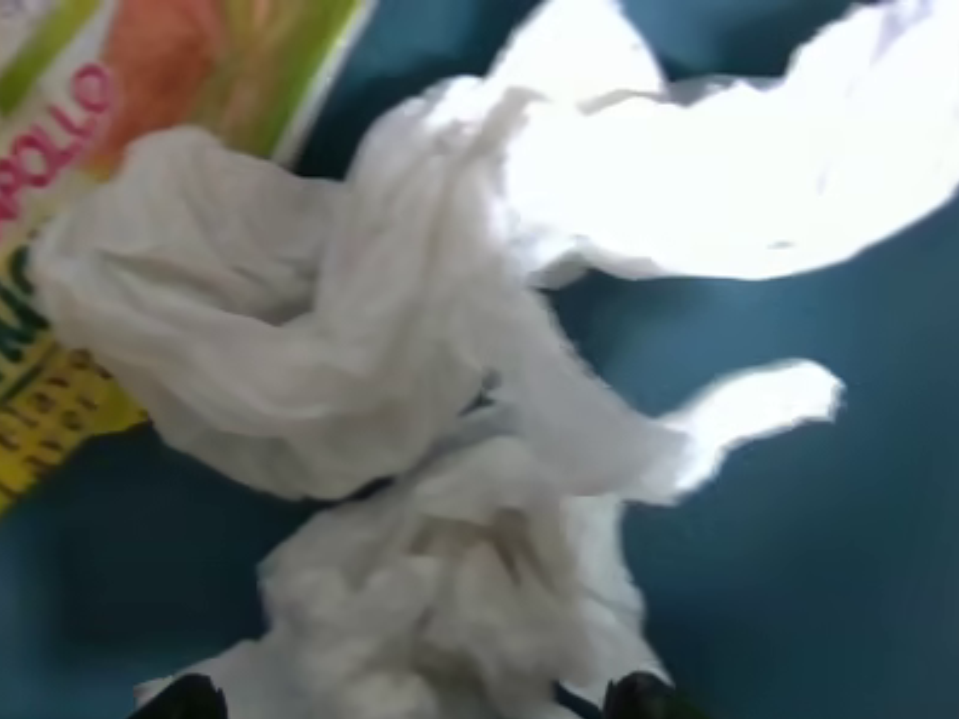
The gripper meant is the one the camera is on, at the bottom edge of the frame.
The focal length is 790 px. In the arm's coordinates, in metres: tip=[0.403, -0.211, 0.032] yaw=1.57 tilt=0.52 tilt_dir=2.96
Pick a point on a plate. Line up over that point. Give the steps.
Plate: at (889, 608)
Going straight down, the gripper lands at: (400, 705)
Gap right in the image: about 0.061 m
Gap up in the image: about 0.013 m
Image right, in the arm's axes = (cos(yaw), sin(yaw)) = (cos(1.57), sin(1.57)) = (0.001, 1.000)
Image up, in the arm's axes = (-sin(yaw), cos(yaw)) = (-1.000, 0.001)
Move = gap right * image right + gap up * image up = 0.061 * (0.001, 1.000) + 0.013 * (-1.000, 0.001) = (-0.013, 0.061) m
Goal = tip + move = (0.403, -0.211) + (-0.013, 0.061) = (0.390, -0.150) m
Distance to move = sqrt((-0.013)^2 + 0.061^2) = 0.062 m
Lined up before moving (within 0.02 m)? 0.062 >= 0.02, so no
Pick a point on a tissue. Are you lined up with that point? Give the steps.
Tissue: at (429, 487)
Going straight down, the gripper lands at: (400, 705)
Gap right in the image: about 0.004 m
Gap up in the image: about 0.028 m
Image right, in the arm's axes = (cos(yaw), sin(yaw)) = (cos(1.57), sin(1.57)) = (0.001, 1.000)
Image up, in the arm's axes = (-sin(yaw), cos(yaw)) = (-1.000, 0.001)
Move = gap right * image right + gap up * image up = 0.004 * (0.001, 1.000) + 0.028 * (-1.000, 0.001) = (-0.028, 0.004) m
Goal = tip + move = (0.403, -0.211) + (-0.028, 0.004) = (0.375, -0.207) m
Distance to move = sqrt((-0.028)^2 + 0.004^2) = 0.028 m
Lined up (within 0.02 m)? 0.028 >= 0.02, so no
